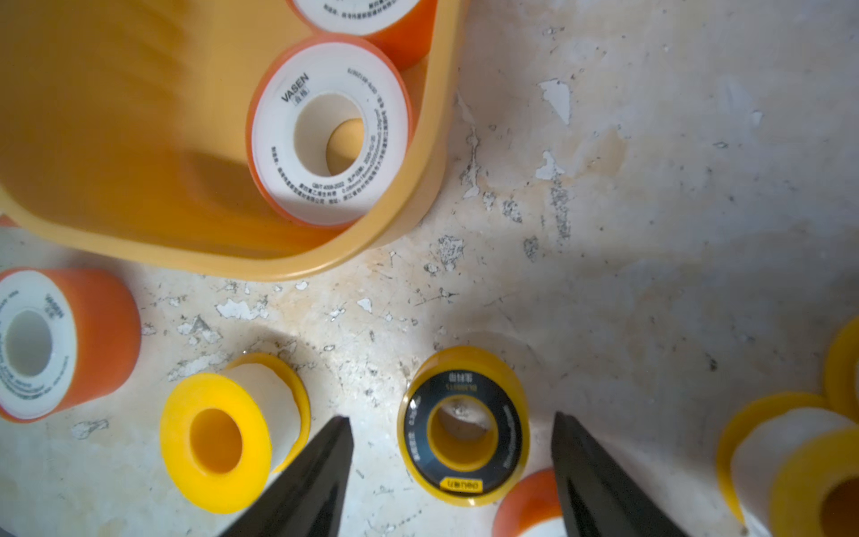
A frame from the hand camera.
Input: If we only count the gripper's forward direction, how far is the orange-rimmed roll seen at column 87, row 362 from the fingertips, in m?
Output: 0.046
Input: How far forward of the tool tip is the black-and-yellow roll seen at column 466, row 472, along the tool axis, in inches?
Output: 0.4
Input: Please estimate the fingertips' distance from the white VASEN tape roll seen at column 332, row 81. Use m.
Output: 0.125
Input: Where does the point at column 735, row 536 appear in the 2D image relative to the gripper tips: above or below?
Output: below
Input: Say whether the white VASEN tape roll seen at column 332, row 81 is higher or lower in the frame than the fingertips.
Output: higher
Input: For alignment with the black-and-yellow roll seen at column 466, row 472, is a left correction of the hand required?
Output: no
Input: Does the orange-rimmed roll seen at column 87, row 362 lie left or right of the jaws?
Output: left
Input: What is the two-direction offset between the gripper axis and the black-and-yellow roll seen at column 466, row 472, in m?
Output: 0.011 right, 0.038 down
